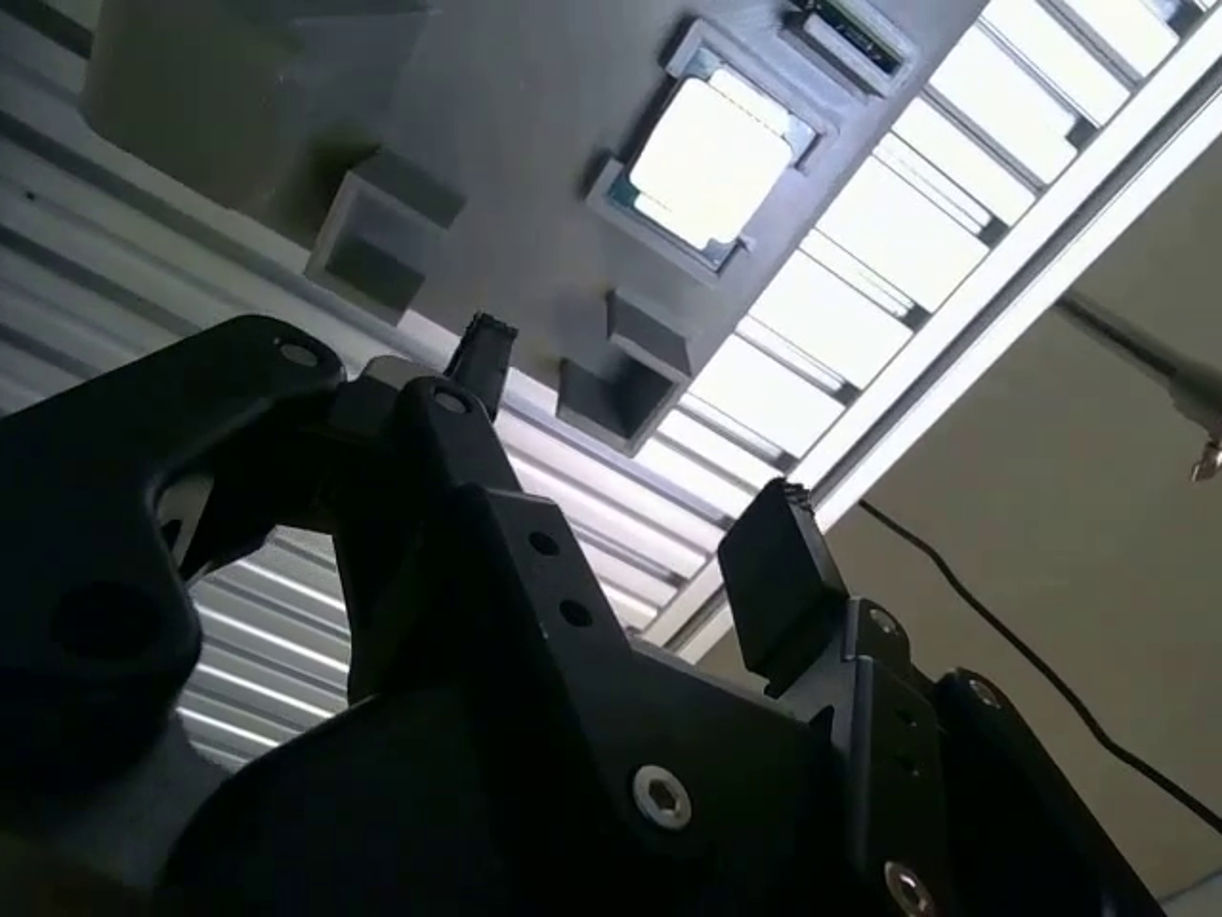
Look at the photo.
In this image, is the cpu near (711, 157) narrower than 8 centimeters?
Yes.
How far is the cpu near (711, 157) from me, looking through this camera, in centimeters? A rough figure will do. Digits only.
24
